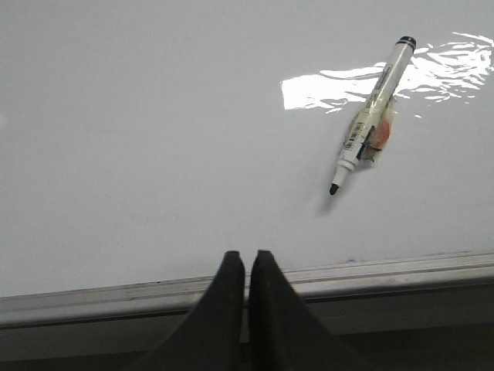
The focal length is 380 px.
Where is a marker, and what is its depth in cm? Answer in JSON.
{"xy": [369, 124], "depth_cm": 27.8}
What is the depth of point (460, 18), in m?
0.32
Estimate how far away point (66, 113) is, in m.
0.33
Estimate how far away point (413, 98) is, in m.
0.31
